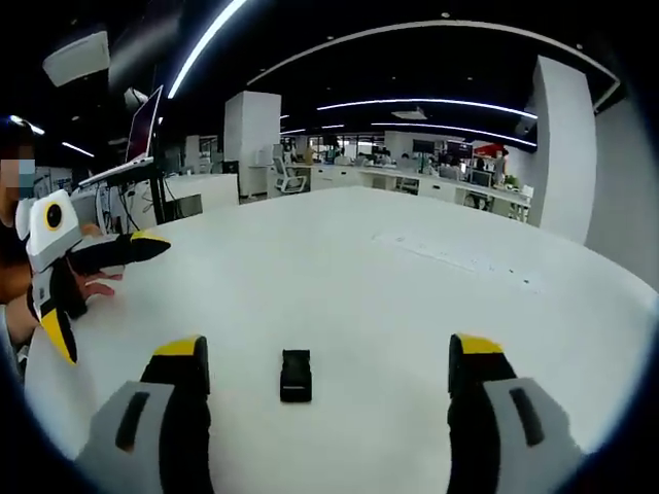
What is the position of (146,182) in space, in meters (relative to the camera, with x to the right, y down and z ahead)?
(-1.491, -0.525, 1.260)

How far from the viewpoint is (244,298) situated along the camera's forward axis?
19.8 cm

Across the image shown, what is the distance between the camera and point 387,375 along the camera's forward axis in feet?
0.404

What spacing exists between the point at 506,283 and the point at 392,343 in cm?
20.1

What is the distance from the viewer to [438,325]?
0.164m

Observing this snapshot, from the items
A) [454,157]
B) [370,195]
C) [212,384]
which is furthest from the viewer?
[454,157]

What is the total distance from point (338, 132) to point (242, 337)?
5.162 m

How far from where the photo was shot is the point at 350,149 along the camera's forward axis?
14.877 feet

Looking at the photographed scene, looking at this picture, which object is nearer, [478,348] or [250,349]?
[478,348]

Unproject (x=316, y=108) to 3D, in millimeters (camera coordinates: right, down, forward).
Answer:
(-277, -3244, 4365)

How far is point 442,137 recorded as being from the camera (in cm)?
395.2

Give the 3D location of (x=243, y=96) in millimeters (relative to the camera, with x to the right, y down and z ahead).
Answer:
(-1781, -3160, 3505)

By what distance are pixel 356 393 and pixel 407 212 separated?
490 mm

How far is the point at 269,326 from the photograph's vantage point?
0.546 ft

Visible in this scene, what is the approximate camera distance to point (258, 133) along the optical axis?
4027 millimetres

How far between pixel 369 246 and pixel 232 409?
0.911 feet

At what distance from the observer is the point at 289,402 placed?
0.104 m

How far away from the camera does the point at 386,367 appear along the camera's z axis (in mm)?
129

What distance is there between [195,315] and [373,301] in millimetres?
171

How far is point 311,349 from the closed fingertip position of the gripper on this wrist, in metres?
0.037

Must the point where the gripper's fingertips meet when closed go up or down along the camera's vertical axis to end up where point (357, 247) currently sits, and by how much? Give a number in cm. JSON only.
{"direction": "up", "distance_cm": 5.4}

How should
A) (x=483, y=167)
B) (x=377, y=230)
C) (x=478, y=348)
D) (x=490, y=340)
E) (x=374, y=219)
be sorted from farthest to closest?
(x=483, y=167) → (x=374, y=219) → (x=377, y=230) → (x=490, y=340) → (x=478, y=348)

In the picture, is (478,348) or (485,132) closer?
(478,348)

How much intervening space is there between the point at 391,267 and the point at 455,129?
5189 mm

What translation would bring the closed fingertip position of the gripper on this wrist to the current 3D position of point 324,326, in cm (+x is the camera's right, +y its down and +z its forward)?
(-1.4, 1.0, 4.2)

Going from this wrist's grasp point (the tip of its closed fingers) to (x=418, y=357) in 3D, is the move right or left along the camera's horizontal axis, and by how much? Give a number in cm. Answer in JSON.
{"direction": "right", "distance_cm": 5.5}

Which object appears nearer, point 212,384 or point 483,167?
point 212,384
